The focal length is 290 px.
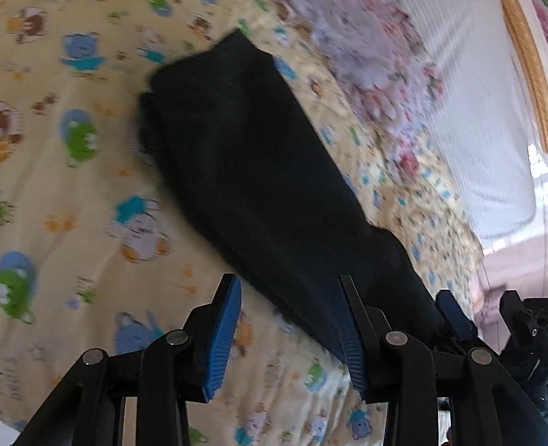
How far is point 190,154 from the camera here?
153mm

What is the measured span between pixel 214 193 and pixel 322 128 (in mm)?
219

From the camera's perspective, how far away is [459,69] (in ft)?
1.69

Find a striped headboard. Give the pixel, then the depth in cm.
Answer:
(435, 29), 46.1 cm

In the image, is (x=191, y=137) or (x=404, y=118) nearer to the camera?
(x=191, y=137)

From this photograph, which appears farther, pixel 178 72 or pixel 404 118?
pixel 404 118

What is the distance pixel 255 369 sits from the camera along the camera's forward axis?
0.17 meters

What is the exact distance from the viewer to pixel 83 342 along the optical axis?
101 millimetres

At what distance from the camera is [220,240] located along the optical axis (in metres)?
0.17

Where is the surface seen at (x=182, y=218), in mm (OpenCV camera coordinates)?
(-52, -2, 161)

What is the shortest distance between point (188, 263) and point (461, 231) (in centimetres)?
92.6

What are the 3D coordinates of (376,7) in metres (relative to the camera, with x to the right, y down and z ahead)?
(0.191, -0.404, 0.415)

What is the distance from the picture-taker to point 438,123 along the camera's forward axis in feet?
2.10

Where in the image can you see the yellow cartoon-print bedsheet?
(32,172)

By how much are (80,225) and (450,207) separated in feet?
3.00

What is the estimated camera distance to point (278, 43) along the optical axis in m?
0.31

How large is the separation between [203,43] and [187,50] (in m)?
0.03

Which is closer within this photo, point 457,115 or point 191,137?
point 191,137

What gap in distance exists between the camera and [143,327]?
12.6 cm
